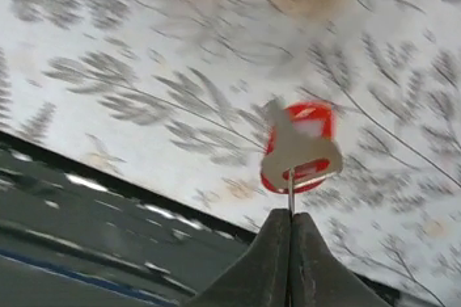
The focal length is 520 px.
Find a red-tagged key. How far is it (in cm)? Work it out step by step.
Pixel: (301, 151)
Opposite edges: (264, 154), (342, 161)
Apparent size = √((342 − 264)² + (161 − 154)²) = 78 px
Physical size ≈ 2.6 cm
Distance from the camera = focal length × physical size ÷ apparent size = 520 × 2.6 ÷ 78 = 17.3 cm
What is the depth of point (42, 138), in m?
0.209
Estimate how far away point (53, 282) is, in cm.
25.6
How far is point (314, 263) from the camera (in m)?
0.101
